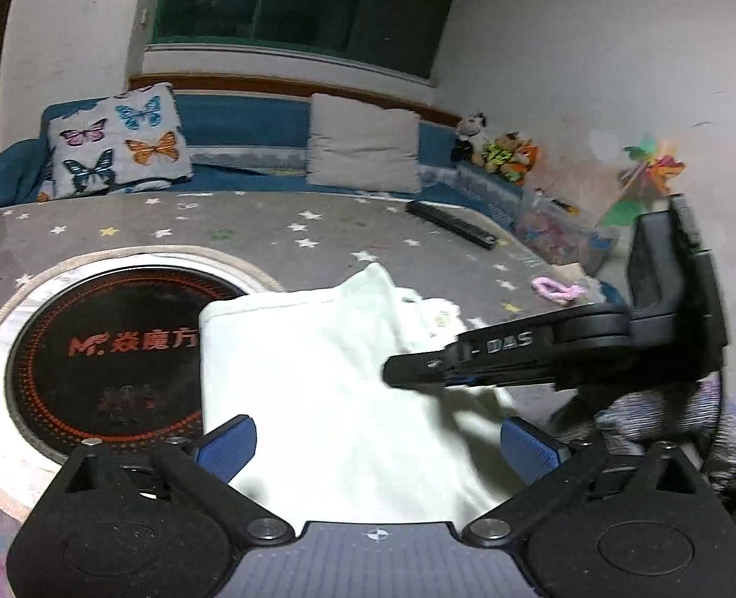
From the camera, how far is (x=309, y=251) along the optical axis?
438 mm

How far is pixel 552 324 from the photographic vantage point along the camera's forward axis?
0.149 m

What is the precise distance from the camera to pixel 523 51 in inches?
69.75

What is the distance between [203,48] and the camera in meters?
1.829

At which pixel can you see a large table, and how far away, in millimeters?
(284, 223), 493 millimeters

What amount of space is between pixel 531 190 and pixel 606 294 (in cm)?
56.9

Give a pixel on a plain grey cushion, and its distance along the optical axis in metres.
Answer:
[364,143], 1.764 metres

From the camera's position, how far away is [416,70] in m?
2.564

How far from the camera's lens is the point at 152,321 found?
288mm

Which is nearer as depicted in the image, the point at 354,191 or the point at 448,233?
the point at 448,233

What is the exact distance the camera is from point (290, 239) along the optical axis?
0.452 metres

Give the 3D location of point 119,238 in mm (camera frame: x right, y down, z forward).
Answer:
(-291, -76, 378)

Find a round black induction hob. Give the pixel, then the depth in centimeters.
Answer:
[105, 356], 24.1 centimeters

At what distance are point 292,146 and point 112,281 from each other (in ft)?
5.396

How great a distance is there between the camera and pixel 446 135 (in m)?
2.054

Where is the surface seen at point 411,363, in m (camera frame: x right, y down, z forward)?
(0.024, 0.035, 0.205)

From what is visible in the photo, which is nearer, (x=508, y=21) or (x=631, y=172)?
(x=631, y=172)

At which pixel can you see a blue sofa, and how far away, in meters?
[243,120], 1.617 meters

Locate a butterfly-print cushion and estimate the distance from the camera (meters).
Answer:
(120, 141), 1.205 meters

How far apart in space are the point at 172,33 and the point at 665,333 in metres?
2.799

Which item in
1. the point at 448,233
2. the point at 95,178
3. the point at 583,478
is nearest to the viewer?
the point at 583,478

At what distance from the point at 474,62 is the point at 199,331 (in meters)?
2.631
